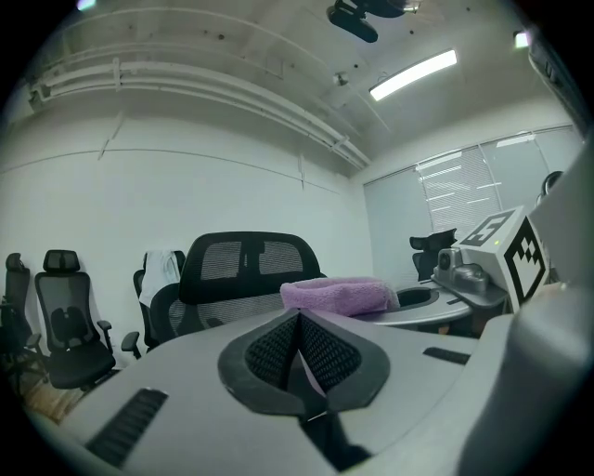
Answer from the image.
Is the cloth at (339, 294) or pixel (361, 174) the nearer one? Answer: The cloth at (339, 294).
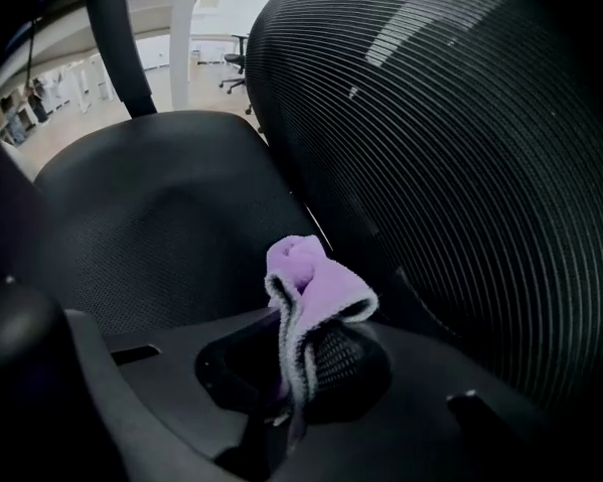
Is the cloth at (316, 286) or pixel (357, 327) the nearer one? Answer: Pixel (357, 327).
